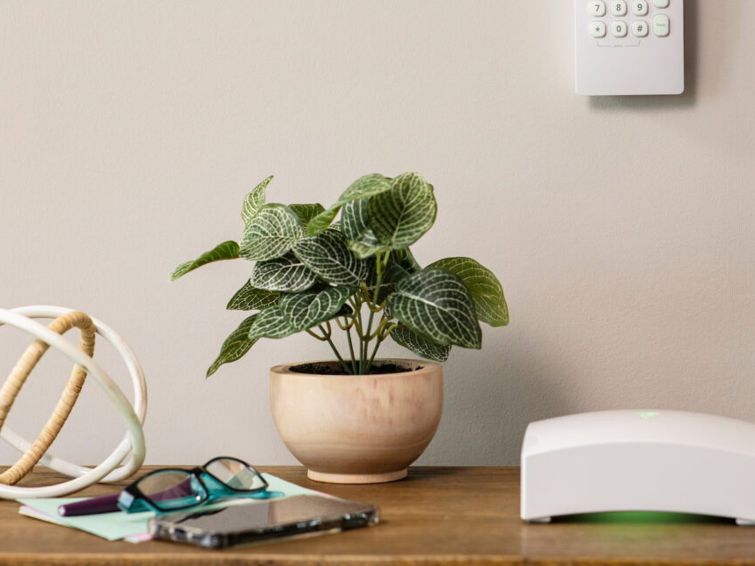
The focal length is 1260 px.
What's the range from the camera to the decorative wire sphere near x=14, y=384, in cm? around 86.9 cm
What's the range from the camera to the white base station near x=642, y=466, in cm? around 79.6 cm
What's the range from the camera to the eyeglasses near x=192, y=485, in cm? around 85.5 cm
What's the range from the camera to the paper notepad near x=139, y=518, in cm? around 82.1 cm
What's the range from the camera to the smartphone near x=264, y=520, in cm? around 78.5 cm
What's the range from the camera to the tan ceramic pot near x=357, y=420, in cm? around 89.0 cm
